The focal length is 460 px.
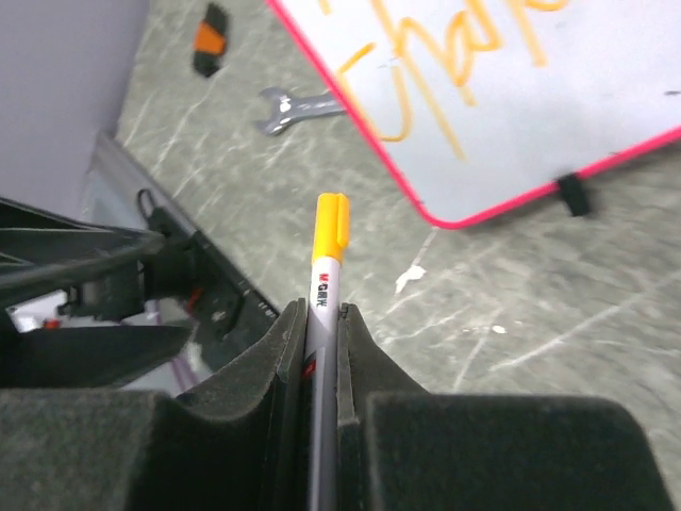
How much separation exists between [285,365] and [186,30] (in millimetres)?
576

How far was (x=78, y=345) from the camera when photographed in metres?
0.187

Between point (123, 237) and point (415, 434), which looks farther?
point (123, 237)

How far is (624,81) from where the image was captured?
243 mm

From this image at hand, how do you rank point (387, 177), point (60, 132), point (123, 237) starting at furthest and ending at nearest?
1. point (60, 132)
2. point (387, 177)
3. point (123, 237)

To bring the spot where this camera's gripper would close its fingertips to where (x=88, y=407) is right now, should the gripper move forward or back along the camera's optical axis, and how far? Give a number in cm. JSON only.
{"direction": "back", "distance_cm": 11.5}

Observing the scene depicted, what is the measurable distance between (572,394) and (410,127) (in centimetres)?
21.2

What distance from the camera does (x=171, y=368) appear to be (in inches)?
24.00

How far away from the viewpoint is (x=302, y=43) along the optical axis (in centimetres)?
29.3

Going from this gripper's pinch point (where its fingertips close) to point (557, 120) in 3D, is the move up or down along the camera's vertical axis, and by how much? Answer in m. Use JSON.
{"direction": "up", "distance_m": 0.096}

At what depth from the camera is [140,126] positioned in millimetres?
630

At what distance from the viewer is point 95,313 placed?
0.444m

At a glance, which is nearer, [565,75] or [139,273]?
[565,75]

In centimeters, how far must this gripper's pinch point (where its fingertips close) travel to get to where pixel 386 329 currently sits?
26.4

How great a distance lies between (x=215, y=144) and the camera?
533 mm

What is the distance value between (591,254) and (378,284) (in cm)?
17.1

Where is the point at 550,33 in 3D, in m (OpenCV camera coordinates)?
(0.112, -0.118, 0.243)

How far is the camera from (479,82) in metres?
0.270

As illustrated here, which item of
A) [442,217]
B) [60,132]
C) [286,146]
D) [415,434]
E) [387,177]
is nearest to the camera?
[415,434]

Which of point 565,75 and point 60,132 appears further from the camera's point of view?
point 60,132

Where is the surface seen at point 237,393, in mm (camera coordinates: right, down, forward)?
(-16, 22, 73)

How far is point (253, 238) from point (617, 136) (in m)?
0.354

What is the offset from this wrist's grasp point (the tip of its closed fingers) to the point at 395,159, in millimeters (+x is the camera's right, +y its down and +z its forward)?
(43, -84, 169)

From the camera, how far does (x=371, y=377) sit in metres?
0.082

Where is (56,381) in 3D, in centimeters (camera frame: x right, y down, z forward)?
(-10.5, 4.7, 17.0)

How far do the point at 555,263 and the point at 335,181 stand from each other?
20.4cm

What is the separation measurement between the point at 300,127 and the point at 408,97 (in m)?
0.183
